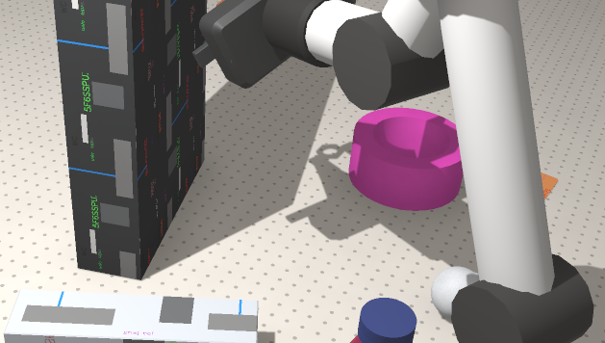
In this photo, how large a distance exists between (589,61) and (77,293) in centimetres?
76.8

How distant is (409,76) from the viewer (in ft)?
1.570

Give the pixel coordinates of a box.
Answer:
(133,335)

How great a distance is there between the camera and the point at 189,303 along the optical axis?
61.6 centimetres

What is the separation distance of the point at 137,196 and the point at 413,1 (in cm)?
28.4

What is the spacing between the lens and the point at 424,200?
0.795 meters

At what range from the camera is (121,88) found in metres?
0.589

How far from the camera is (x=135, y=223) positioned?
65.5 centimetres

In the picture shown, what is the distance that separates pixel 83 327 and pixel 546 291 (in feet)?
1.040

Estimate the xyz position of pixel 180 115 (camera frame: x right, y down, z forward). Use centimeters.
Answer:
(-10.5, -4.9, 72.1)

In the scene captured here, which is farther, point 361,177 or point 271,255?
point 361,177

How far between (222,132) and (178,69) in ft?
0.665

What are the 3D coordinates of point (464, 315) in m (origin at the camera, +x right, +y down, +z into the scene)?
(0.094, 0.083, 0.487)

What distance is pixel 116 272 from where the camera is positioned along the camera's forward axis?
68.8 centimetres

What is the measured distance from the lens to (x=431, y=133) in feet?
2.789

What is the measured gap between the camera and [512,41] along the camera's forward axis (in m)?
0.440
